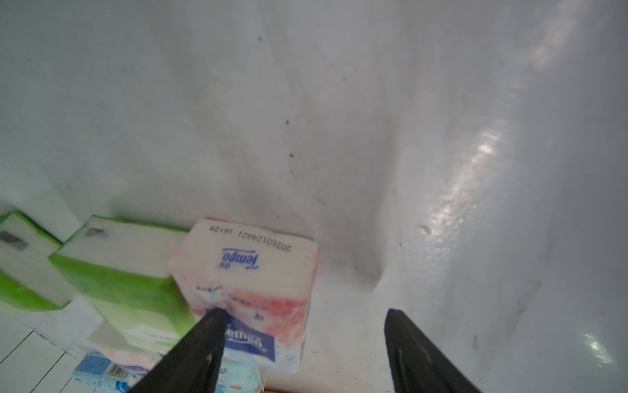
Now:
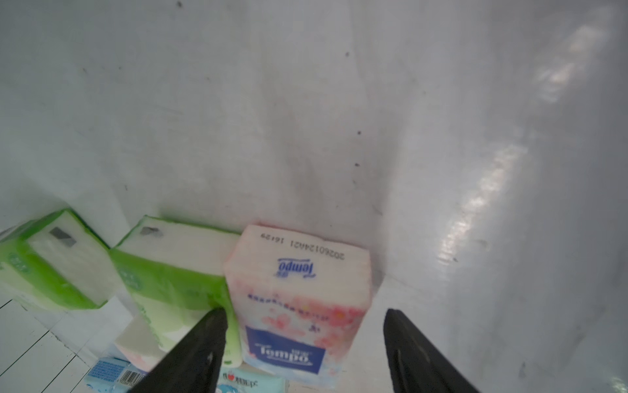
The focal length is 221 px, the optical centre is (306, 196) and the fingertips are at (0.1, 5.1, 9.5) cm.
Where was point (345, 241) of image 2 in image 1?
[295, 234]
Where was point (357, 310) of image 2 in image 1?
[293, 301]
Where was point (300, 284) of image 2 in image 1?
[242, 275]
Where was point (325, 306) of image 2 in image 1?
[264, 297]
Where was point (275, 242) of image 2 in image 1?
[223, 233]
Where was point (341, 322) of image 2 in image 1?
[280, 312]
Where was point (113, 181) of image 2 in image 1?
[54, 182]
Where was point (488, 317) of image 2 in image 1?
[439, 296]
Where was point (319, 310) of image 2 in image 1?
[258, 301]
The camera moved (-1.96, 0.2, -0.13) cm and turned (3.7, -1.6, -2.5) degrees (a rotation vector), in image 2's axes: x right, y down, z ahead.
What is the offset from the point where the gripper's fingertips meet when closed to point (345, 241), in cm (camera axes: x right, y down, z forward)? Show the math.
Match in image 1: (295, 234)
Lens distortion: small
Without the rotation = (295, 234) rotated by (-3.7, 1.6, 2.5) degrees = (299, 248)
Parallax in x = 299 - 345 = -46 px
Pixels from centre = 299 - 306 = -7 px
Depth = (focal length * move right - pixels from centre * move ahead) / parallax = (221 * (-1.96) - (-7) * (-0.13)) / (-46) = (-433.16 - 0.91) / (-46) = -434.07 / (-46) = 9.4 cm
Right of the camera = (x - centre x) * depth / focal length = (345 - 306) * 9.4 / 221 = 1.7 cm
Down from the camera = (y - centre y) * depth / focal length = (241 - 196) * 9.4 / 221 = 1.9 cm
Offset = (right, down, depth) - fingertips = (1.7, 1.9, 9.4) - (0.1, 5.1, 9.5) = (1.6, -3.2, -0.1) cm
Would the fingertips close on that exact spot? no
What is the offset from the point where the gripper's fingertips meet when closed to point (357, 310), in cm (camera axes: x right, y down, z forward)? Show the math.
Match in image 1: (293, 301)
Lens distortion: small
Without the rotation = (293, 301) rotated by (-3.7, 1.6, 2.5) degrees = (294, 318)
Parallax in x = 294 - 357 = -63 px
Pixels from centre = 294 - 306 = -12 px
Depth = (focal length * move right - pixels from centre * move ahead) / parallax = (221 * (-1.96) - (-12) * (-0.13)) / (-63) = (-433.16 - 1.56) / (-63) = -434.72 / (-63) = 6.9 cm
Right of the camera ≈ 1.6 cm
Down from the camera ≈ 3.3 cm
Offset = (right, down, depth) - fingertips = (1.6, 3.3, 6.9) - (0.1, 5.1, 9.5) = (1.5, -1.8, -2.6) cm
Would the fingertips close on that exact spot? no
